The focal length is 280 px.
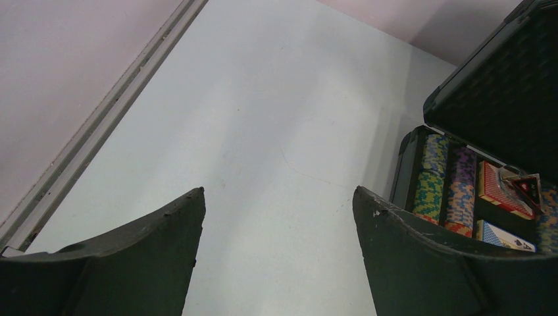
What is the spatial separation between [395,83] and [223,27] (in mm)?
347

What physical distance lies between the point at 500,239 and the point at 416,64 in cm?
37.5

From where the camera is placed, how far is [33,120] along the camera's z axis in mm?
333

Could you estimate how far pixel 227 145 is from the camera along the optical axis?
16.68 inches

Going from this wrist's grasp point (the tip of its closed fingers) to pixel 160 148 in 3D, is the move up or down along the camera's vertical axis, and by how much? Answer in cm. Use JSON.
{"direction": "up", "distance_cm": 3.3}

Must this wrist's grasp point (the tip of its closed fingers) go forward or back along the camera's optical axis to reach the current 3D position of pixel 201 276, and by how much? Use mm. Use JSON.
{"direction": "forward", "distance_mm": 199}

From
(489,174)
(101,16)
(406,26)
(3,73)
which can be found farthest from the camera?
(406,26)

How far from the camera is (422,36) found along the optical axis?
2.035ft

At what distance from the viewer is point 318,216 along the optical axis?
0.415 meters

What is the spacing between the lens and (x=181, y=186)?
385mm

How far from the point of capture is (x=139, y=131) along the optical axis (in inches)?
15.79

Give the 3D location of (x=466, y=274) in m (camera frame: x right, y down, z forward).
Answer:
(0.038, 0.024, 0.058)

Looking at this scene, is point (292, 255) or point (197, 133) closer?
point (292, 255)

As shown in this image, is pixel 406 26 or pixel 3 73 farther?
pixel 406 26

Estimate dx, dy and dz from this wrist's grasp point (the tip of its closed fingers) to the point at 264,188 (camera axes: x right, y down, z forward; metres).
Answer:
(-0.023, 0.025, 0.263)

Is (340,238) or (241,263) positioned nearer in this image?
(241,263)

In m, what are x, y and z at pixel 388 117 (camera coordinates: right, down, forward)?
(0.198, -0.075, 0.522)

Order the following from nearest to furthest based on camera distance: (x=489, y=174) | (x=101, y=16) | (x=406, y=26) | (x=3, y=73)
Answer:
(x=3, y=73) → (x=101, y=16) → (x=489, y=174) → (x=406, y=26)

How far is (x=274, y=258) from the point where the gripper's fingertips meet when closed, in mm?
254

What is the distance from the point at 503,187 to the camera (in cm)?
43.9

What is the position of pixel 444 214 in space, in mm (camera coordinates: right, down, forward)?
(236, 81, 406)

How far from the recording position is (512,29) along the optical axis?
341mm

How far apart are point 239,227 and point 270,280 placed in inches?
3.12

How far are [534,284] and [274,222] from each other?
360mm

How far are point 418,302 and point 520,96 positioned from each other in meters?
0.452

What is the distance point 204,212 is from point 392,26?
2.101ft

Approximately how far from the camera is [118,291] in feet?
0.229
